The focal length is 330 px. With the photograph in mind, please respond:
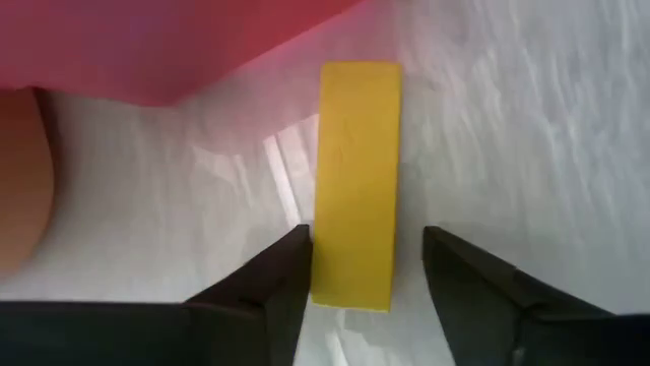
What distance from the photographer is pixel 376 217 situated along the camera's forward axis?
0.102m

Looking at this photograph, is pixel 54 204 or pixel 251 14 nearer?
pixel 251 14

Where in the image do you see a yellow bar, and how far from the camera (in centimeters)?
(355, 183), 10.3 centimeters

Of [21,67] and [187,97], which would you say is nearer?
[21,67]

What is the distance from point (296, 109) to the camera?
118mm

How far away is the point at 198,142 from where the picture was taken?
0.123 meters

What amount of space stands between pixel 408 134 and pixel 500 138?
30mm

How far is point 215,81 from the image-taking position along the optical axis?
4.83 inches

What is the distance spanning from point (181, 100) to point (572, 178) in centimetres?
13.8

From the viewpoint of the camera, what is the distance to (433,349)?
0.355 ft

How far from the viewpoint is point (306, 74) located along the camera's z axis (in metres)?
0.118

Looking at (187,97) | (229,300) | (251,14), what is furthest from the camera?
(187,97)

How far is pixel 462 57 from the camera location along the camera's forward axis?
0.362ft

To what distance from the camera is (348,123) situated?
0.339 feet

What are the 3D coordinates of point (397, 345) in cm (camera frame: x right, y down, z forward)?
(2.3, 5.3, 11.0)

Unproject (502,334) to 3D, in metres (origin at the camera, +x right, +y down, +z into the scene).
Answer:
(0.033, 0.028, 0.062)

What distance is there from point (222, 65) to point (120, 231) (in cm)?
7.5

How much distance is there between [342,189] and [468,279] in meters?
0.045
